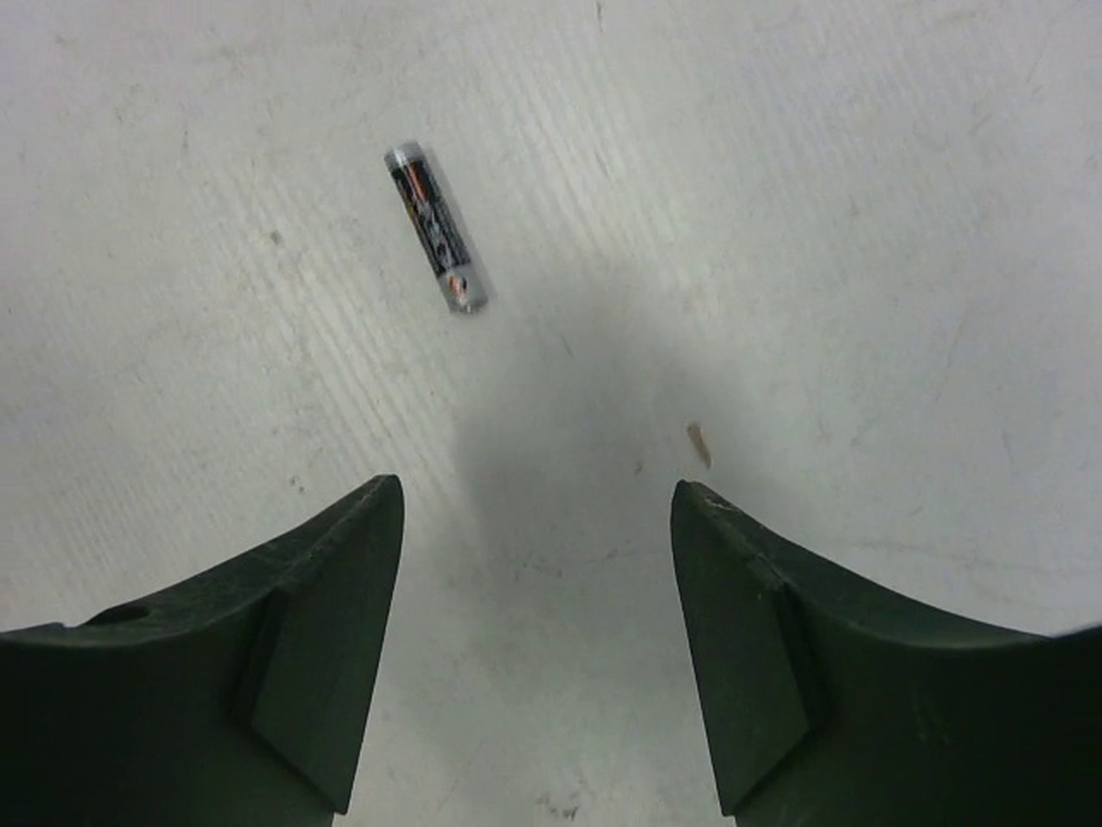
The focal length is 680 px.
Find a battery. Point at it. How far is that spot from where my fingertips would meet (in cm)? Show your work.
Where the fingertips would meet: at (534, 496), depth ≈ 14.9 cm
Battery: at (445, 248), depth ≈ 17.2 cm
Forward = object depth - fingertip depth = 17.2 - 14.9 = 2.3 cm
Right of the fingertips ≈ -2.3 cm
Down from the fingertips ≈ -6.0 cm
Total distance = √(forward² + right² + down²) = √(2.3² + (-2.3)² + (-6.0)²) = 6.8 cm
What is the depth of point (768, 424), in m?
0.175
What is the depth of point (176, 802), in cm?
6.5
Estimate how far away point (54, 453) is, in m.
0.189
